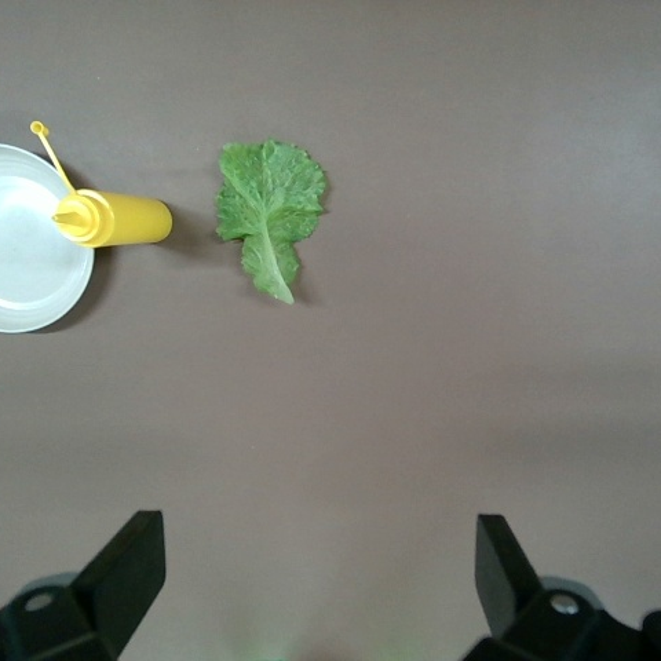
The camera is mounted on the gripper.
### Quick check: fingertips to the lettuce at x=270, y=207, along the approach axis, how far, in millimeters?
Approx. 408 mm

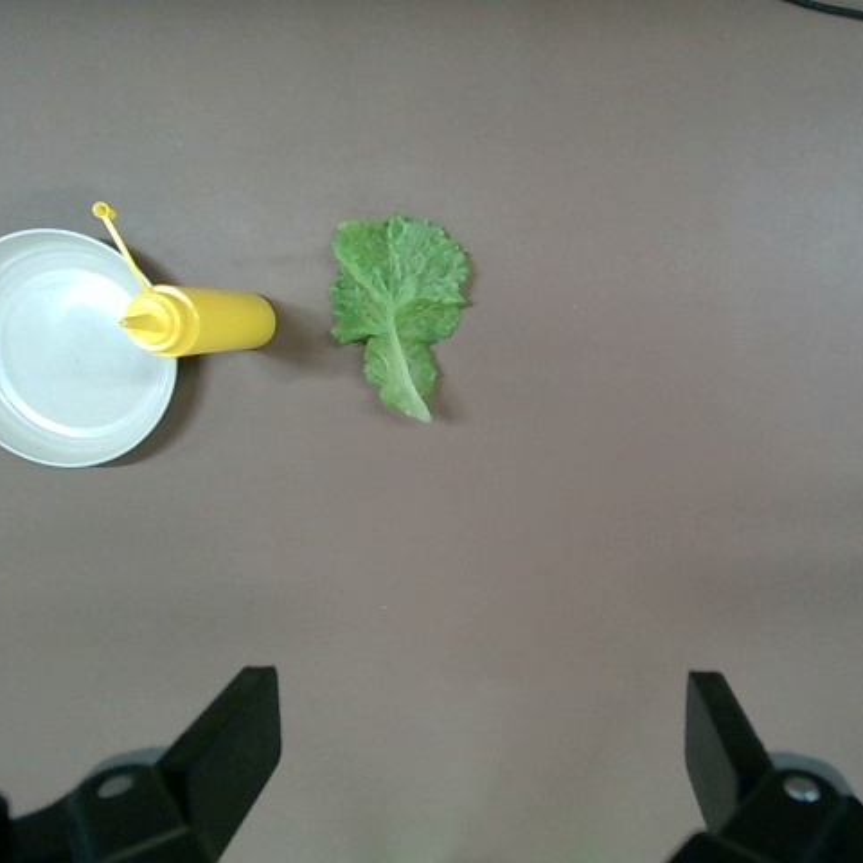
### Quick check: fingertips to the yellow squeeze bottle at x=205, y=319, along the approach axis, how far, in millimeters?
Approx. 326 mm

